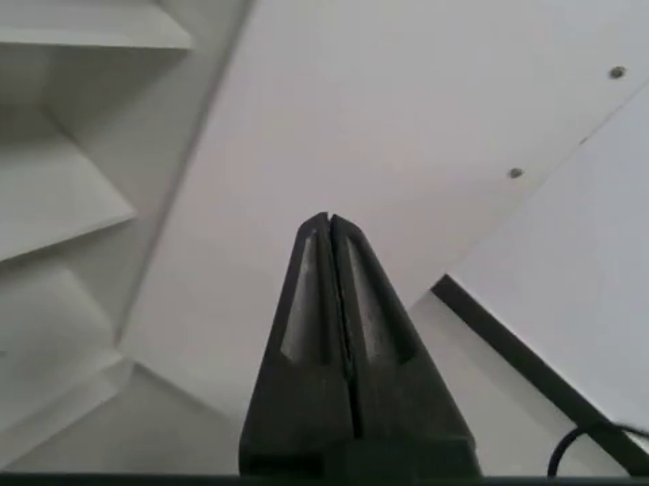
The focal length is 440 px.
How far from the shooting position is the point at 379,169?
24.9 cm

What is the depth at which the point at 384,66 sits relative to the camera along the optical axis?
0.228 meters

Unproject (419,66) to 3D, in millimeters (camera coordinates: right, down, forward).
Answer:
(48, -89, 229)

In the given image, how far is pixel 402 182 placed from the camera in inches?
9.89

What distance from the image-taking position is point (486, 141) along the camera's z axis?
0.238 m

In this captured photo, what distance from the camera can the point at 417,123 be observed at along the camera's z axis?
234 mm

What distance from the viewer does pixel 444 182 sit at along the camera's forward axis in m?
0.247

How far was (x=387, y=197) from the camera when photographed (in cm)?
25.7

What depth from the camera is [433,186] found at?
0.249m

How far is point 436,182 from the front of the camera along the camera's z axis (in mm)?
248
